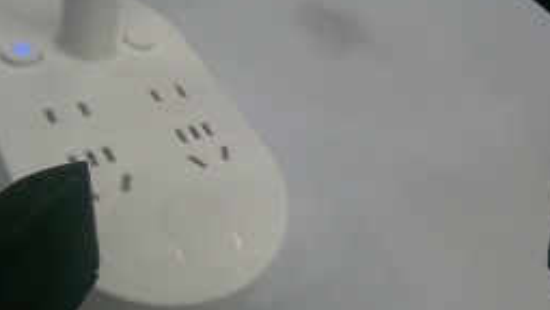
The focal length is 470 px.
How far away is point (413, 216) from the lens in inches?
10.37

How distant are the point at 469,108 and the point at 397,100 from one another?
0.07 metres

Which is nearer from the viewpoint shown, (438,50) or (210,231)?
(210,231)

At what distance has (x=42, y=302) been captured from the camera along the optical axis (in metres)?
0.07

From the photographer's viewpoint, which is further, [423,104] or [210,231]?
[423,104]

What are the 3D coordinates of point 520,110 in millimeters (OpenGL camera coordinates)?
(208, 38, -391)

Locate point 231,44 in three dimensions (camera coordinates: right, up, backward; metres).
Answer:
(-0.028, 0.073, -0.305)

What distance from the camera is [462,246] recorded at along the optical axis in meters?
0.26

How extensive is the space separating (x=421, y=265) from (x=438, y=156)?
0.305ft

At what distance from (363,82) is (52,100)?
0.701ft

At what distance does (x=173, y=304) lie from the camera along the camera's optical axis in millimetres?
152

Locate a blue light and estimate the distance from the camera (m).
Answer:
(20,50), 0.191 m

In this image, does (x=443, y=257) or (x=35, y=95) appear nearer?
(x=35, y=95)

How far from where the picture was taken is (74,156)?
6.74 inches

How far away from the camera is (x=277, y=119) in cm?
27.4

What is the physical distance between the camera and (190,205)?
17.8 centimetres

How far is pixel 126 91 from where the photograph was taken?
20.0 cm

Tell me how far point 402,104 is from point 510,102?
0.13 metres
